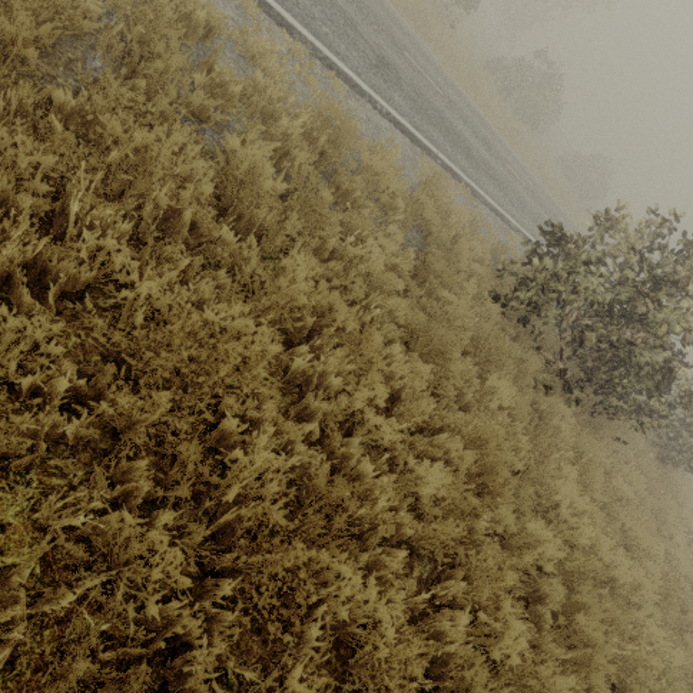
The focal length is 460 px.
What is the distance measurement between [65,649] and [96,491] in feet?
2.38

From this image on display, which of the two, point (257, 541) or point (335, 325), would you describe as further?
point (335, 325)

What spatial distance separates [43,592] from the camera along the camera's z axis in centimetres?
234

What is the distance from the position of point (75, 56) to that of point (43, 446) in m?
3.35

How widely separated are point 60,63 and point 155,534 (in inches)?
149

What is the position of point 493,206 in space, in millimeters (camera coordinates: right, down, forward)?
(3958, -3718, 12072)

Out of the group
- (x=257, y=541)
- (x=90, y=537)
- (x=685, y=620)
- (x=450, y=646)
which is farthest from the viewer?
(x=685, y=620)

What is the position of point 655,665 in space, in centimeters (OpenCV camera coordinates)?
(381, 394, 519)

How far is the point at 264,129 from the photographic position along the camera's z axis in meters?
5.53

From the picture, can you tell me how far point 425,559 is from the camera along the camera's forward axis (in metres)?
4.30

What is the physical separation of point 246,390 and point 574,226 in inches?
1020

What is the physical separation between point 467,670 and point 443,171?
912cm

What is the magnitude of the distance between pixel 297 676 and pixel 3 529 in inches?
63.8

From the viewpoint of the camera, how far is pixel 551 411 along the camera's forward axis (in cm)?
776

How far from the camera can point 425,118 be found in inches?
420

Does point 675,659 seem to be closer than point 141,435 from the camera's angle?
No

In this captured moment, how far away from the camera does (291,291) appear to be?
12.4ft

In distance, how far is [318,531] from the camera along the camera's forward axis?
129 inches

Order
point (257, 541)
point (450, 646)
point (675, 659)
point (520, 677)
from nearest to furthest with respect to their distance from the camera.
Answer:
point (257, 541), point (450, 646), point (520, 677), point (675, 659)

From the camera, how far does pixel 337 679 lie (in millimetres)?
3118

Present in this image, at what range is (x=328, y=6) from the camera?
895 centimetres

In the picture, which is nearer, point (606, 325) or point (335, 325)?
point (335, 325)

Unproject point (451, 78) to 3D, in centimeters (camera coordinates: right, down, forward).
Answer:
(383, -958, 1646)
